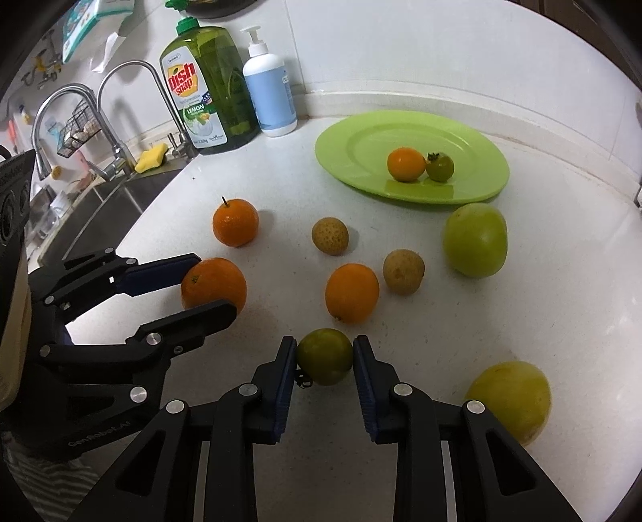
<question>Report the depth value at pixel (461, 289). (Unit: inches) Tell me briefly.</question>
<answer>Pixel (461, 289) sits 5.9in from the camera.</answer>
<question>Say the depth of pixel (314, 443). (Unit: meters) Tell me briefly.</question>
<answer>The z-distance from the camera to pixel (314, 443) is 0.113m.</answer>
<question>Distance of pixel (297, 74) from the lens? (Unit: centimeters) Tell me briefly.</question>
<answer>The z-distance from the camera to pixel (297, 74) is 30.6cm.</answer>
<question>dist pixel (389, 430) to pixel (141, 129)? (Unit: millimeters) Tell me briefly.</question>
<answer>As the crow flies, pixel (389, 430) to pixel (141, 129) is 793mm.</answer>
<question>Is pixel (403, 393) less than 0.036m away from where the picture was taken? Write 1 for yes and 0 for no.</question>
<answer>0</answer>
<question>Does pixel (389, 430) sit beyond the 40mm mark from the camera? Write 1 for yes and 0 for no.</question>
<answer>1</answer>
